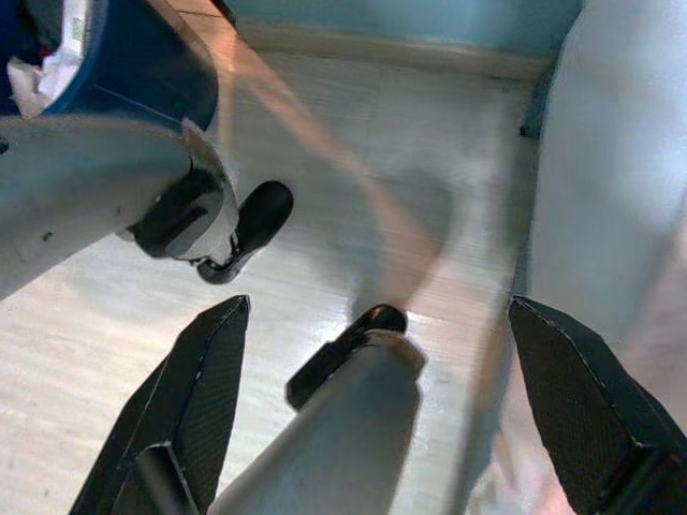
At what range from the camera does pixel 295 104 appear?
2.192 feet

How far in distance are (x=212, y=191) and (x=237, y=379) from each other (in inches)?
9.59

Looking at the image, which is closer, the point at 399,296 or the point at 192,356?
the point at 192,356

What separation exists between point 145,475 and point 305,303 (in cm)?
60.4

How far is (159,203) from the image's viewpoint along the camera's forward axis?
11.60 inches

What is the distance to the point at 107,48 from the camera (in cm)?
43.1

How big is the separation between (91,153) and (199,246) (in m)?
0.136

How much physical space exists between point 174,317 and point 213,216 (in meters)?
0.417

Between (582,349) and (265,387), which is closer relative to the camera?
(582,349)

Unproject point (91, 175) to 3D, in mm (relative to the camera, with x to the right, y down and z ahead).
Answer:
(-130, -40, 223)

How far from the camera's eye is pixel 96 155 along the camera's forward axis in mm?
227

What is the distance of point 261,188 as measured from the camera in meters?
0.632

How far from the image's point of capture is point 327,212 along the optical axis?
664 mm

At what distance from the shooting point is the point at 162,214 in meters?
0.301

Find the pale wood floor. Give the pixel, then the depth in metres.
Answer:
(354, 161), 0.656 metres

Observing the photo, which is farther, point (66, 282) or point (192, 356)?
point (66, 282)

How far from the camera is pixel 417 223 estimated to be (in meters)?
0.651

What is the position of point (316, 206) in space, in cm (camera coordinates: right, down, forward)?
(-4.2, -7.1, 66.6)
